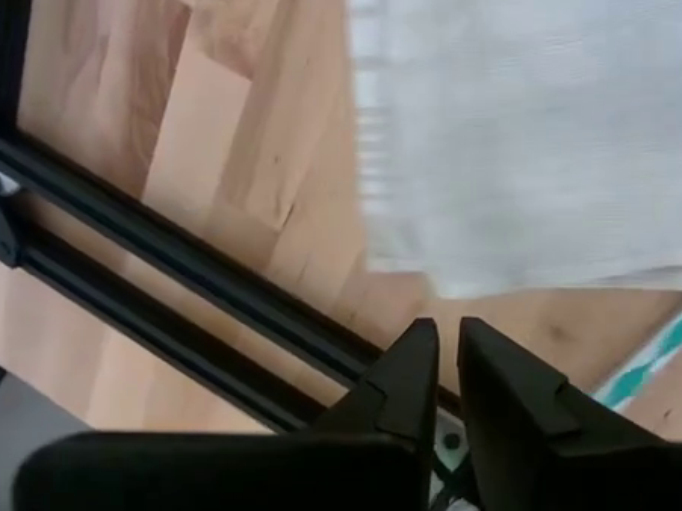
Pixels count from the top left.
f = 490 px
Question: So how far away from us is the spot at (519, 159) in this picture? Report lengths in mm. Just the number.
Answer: 213

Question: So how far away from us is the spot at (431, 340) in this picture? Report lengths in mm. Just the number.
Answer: 93

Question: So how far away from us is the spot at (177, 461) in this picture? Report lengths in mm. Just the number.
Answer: 36

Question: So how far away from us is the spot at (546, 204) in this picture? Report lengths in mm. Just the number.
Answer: 214

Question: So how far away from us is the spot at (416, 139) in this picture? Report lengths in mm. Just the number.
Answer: 229

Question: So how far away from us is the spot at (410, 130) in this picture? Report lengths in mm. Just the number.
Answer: 228

